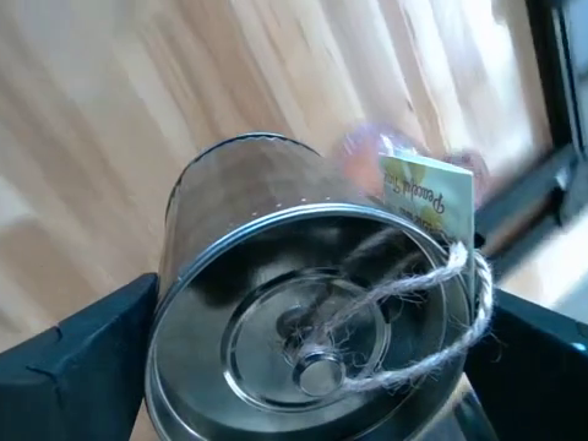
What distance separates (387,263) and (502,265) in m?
0.365

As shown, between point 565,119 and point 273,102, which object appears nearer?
point 273,102

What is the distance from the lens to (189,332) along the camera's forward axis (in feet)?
0.280

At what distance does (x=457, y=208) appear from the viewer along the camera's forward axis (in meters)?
0.087

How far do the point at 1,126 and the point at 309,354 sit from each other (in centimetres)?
21.1

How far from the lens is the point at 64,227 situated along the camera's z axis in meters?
0.226

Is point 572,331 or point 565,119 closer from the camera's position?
point 572,331

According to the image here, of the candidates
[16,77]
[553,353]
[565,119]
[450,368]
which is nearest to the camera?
[553,353]

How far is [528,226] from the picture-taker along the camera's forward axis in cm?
41.5

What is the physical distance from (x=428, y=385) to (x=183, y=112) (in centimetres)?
20.6

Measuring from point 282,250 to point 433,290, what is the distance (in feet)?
0.122

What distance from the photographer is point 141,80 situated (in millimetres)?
227

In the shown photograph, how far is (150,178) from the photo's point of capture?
0.242 metres

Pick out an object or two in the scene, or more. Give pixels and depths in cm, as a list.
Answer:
- silver metal holder (310, 306): 8.9 cm

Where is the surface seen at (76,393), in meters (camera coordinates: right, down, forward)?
(-0.035, 0.028, 0.062)

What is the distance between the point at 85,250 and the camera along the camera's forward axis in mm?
234

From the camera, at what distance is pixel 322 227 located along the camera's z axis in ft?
0.280

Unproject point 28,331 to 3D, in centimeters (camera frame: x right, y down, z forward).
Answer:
(-16.1, 6.7, 23.0)
